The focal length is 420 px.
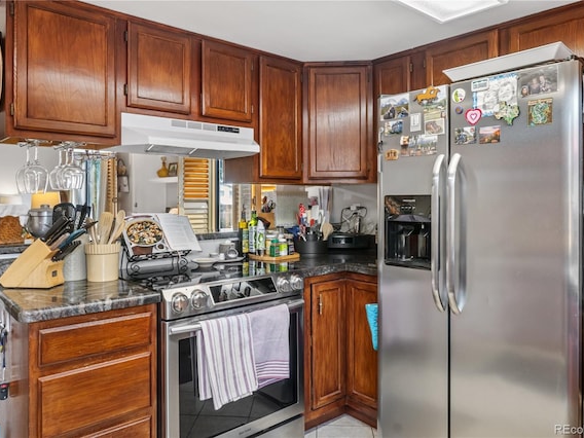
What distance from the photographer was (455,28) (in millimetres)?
2334

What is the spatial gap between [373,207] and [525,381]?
1739 mm

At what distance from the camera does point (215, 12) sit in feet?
7.00

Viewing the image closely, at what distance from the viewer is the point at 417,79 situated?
2.66 metres

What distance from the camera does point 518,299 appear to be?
5.73ft

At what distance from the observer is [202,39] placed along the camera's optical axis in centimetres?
243

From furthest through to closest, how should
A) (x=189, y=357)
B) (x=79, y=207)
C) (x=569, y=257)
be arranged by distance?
(x=79, y=207), (x=189, y=357), (x=569, y=257)

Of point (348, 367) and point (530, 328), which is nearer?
point (530, 328)

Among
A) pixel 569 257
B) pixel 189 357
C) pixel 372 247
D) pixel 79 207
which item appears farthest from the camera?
pixel 372 247

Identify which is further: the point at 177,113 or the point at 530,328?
the point at 177,113

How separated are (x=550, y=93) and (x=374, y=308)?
4.39 ft

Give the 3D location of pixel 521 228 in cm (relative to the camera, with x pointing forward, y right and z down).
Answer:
(174, 94, 4)

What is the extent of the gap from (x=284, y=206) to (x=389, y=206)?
1.19 metres

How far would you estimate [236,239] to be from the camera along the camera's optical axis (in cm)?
288

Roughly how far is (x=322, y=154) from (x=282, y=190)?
46 cm

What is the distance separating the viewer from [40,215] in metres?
2.04

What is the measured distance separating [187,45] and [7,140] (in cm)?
104

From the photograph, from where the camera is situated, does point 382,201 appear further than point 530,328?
Yes

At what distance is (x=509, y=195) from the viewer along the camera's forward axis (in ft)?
5.81

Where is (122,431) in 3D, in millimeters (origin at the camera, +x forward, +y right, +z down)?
(1743, -696, 874)

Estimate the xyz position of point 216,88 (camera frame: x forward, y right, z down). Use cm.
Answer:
(249, -44, -76)

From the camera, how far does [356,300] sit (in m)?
2.57

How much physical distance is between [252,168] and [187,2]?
3.38 ft
